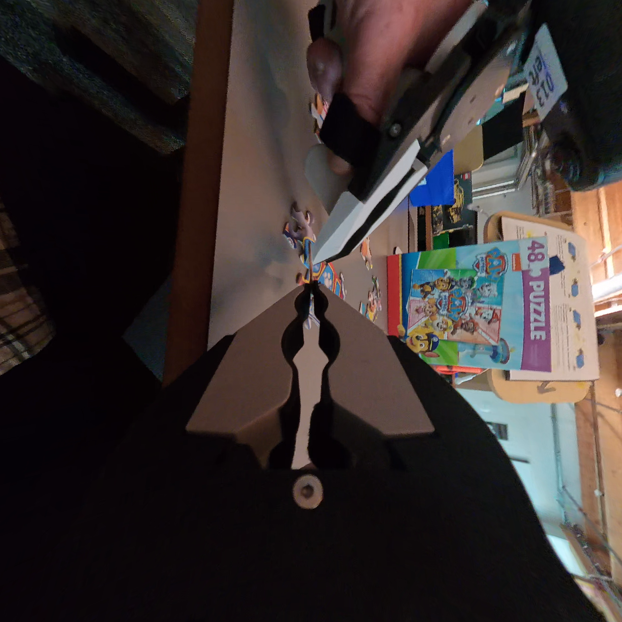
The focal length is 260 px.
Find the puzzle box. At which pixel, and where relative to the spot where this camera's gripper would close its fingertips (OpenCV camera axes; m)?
(471, 303), offset (0.236, 0.003, 0.233)

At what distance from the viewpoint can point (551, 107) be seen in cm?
13.0

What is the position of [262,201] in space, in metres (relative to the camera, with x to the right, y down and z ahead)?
(-0.030, -0.069, 0.163)

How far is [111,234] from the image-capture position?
0.211 meters

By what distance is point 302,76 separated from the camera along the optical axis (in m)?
0.209

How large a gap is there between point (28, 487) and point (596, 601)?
25.482ft

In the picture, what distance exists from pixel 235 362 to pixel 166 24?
1.340m

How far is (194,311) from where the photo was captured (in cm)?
12.7

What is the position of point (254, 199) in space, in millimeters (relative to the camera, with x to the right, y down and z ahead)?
(-34, -67, 157)

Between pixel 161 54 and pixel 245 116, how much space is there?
1.115 meters

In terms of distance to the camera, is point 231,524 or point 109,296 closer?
point 231,524

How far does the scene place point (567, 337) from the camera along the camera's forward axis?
0.474 metres

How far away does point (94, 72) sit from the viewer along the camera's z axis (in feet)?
2.305

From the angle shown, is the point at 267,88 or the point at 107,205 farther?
the point at 107,205

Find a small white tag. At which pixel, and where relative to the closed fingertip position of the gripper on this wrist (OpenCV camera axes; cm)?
[543, 77], offset (11.3, -9.9, -2.5)

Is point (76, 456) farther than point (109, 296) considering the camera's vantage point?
No

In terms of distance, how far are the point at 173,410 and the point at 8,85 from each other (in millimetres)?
254

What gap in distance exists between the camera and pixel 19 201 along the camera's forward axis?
161 mm

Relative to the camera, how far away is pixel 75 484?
0.564 feet
